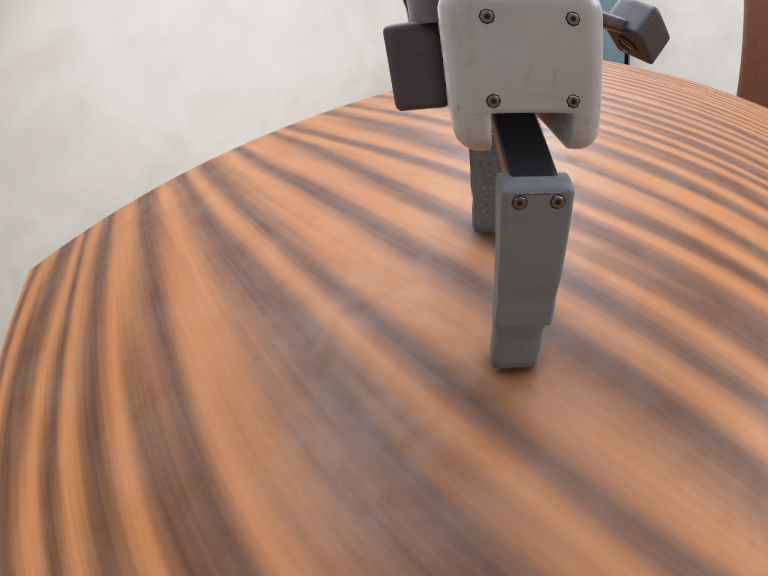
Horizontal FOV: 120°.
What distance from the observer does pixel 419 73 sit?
12.1cm

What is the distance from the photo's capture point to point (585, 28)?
71 millimetres

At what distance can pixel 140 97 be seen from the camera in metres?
1.33

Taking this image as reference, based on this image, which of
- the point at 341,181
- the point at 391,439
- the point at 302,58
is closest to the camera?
the point at 391,439

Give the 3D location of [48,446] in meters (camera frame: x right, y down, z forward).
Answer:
(-0.219, 0.103, 0.151)

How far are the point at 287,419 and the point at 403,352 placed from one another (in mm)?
65

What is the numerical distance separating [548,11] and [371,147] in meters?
0.36

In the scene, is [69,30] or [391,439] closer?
[391,439]

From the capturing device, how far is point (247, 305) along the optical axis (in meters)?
0.23

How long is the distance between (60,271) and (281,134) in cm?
39.0

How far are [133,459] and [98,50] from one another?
1.93m

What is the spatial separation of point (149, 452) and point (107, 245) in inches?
13.03

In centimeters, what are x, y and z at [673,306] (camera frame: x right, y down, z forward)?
(16.6, 1.1, 16.4)

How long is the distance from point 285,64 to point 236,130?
46.3 cm

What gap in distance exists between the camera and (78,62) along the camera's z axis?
40.88 inches

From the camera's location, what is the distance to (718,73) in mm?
1473

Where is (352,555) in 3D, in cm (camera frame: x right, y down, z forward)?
(-1.1, 9.7, 10.8)

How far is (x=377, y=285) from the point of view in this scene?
8.64 inches

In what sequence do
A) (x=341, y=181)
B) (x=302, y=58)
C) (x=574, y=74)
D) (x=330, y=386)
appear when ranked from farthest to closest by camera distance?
(x=302, y=58) → (x=341, y=181) → (x=330, y=386) → (x=574, y=74)

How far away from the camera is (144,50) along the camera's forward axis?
4.025 ft

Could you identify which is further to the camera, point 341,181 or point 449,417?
point 341,181

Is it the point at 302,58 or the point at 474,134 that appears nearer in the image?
the point at 474,134

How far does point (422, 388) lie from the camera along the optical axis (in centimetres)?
16.1
